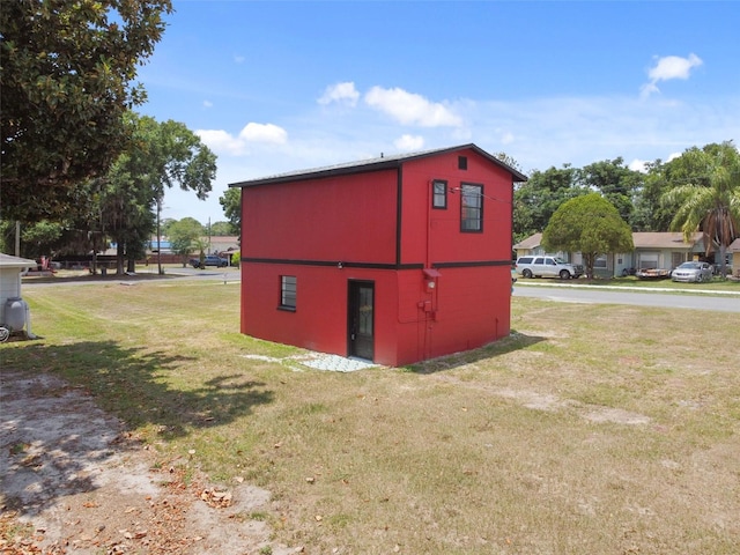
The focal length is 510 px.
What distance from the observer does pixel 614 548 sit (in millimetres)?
4270

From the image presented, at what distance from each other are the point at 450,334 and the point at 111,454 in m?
8.17

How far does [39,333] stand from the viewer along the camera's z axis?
15297mm

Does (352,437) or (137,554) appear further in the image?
(352,437)

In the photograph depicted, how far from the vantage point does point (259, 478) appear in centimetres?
559

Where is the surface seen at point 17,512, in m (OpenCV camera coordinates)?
(-3.31, 2.21, 4.83)

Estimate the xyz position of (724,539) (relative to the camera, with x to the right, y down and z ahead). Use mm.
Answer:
(3046, 2251, 4410)

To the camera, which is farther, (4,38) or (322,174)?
(322,174)

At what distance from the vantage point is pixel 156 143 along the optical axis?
142 feet

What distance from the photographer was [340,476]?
18.5 feet

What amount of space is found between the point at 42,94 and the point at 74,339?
889 centimetres

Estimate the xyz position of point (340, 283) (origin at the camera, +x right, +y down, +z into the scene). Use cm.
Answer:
(-70, 15, 1222)

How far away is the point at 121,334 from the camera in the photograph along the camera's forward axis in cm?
1525

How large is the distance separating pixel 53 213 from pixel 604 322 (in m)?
16.2

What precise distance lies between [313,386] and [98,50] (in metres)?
7.11

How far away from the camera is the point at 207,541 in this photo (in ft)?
14.4

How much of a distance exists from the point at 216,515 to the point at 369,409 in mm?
3576

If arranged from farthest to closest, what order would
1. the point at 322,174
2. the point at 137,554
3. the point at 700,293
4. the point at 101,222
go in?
the point at 101,222 → the point at 700,293 → the point at 322,174 → the point at 137,554

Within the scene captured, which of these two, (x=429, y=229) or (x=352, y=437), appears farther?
(x=429, y=229)

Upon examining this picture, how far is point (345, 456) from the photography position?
245 inches

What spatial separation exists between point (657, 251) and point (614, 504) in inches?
1553

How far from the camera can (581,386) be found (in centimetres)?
951

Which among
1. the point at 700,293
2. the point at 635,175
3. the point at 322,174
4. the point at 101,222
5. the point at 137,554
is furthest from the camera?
the point at 635,175
